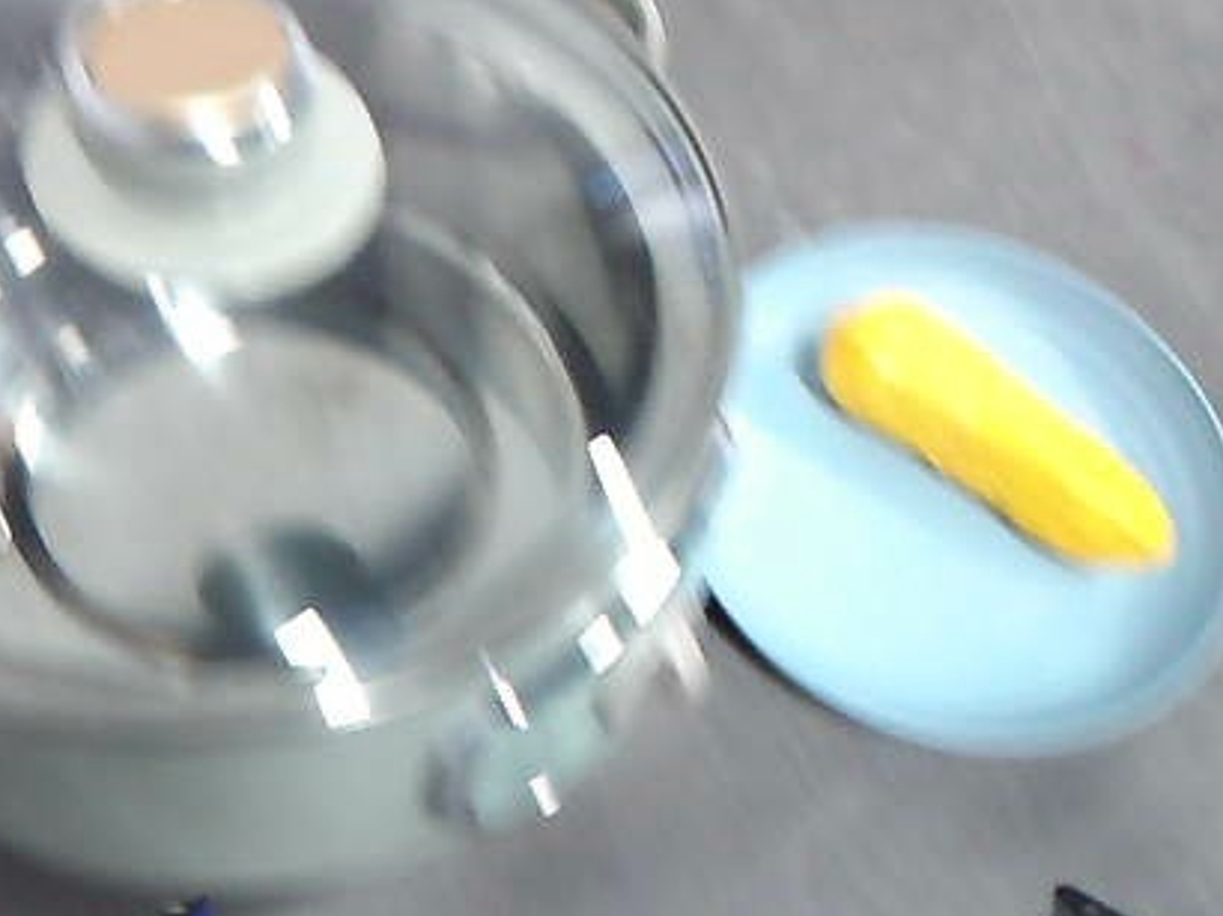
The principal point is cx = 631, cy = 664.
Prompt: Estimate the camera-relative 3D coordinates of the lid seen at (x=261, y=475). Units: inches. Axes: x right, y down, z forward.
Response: [-4.4, -2.2, 16.0]

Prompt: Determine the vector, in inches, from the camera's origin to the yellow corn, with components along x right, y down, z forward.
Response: [3.5, -3.9, 17.5]

